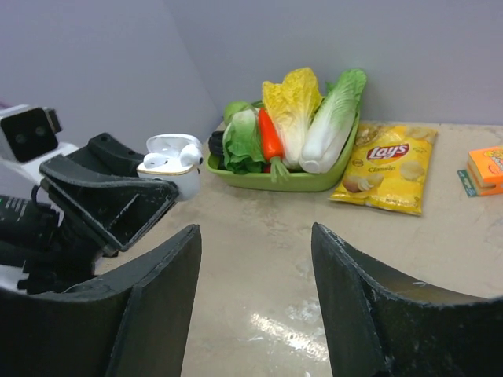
**Question:** Please tell me the depth of the earbud located at (191,155) as seen from the camera. Reply in plain English.
**Answer:** The depth is 23.1 centimetres.

**Question:** Please tell me the depth of the lid located at (168,144) as seen from the camera. Reply in plain English.
**Answer:** The depth is 25.1 centimetres.

**Question:** sideways move needed to align with the earbud located at (191,155)? Reply in plain English.
**Answer:** Something like 4.8 centimetres to the left.

**Question:** Tell me if the lid located at (168,144) is further right than the fingers.
**Answer:** No.

